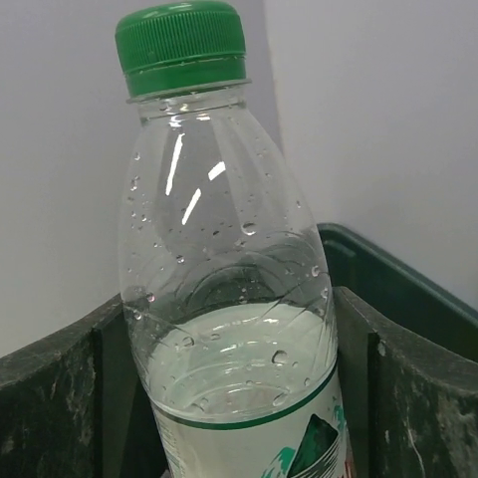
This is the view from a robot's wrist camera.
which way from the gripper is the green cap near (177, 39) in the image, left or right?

left

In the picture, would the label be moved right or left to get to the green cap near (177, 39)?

left

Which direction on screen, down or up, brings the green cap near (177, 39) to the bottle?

down

